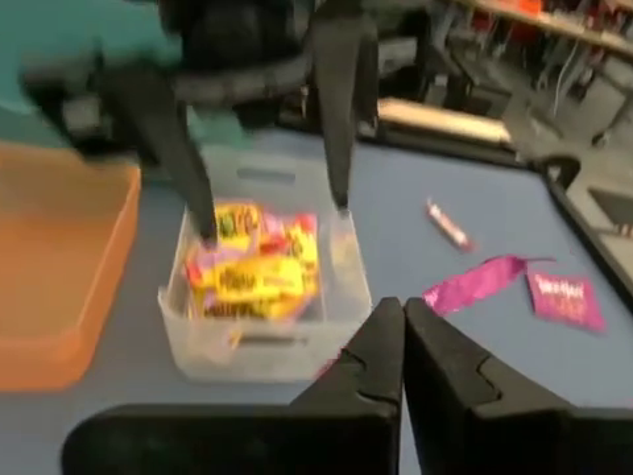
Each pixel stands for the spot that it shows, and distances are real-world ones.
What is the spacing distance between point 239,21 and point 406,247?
1.109 ft

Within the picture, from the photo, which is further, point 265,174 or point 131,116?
point 265,174

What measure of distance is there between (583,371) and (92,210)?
1.609 feet

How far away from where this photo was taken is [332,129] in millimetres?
174

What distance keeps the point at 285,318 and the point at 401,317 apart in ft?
0.84

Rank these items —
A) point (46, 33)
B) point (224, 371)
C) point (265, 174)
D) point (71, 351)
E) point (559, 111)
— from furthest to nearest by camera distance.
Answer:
point (559, 111) > point (46, 33) > point (265, 174) > point (224, 371) > point (71, 351)

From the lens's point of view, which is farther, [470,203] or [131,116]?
[470,203]

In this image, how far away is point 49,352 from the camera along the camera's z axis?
0.850 ft

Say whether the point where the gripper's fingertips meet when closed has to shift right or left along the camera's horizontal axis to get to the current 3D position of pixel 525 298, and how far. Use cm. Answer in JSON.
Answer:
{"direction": "right", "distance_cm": 21.5}

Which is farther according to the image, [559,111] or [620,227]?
[559,111]

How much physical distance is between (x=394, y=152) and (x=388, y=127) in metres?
0.05

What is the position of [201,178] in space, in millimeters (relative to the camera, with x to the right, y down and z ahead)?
(-46, -24, 179)

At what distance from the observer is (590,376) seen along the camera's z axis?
39.6cm

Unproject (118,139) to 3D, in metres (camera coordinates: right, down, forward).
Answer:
(-0.097, -0.048, 0.221)

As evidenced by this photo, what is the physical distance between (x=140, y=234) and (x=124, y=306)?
0.284 ft

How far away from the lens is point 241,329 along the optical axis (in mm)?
278

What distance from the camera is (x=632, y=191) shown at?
281.9cm

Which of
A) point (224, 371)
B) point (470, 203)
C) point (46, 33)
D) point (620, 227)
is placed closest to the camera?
point (224, 371)

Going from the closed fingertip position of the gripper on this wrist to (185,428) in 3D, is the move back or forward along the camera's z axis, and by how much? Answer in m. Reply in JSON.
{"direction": "back", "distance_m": 0.071}

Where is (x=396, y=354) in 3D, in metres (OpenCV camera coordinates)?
(0.014, 0.020, 0.073)

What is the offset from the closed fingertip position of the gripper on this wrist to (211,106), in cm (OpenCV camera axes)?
(-7.2, -8.3, 10.6)

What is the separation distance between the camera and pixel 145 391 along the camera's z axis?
1.020ft

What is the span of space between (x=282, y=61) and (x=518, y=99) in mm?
4126

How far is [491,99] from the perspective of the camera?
2.19m

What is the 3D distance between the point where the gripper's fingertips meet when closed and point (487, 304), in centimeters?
37.6

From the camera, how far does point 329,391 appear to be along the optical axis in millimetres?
61

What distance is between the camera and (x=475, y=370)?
65mm
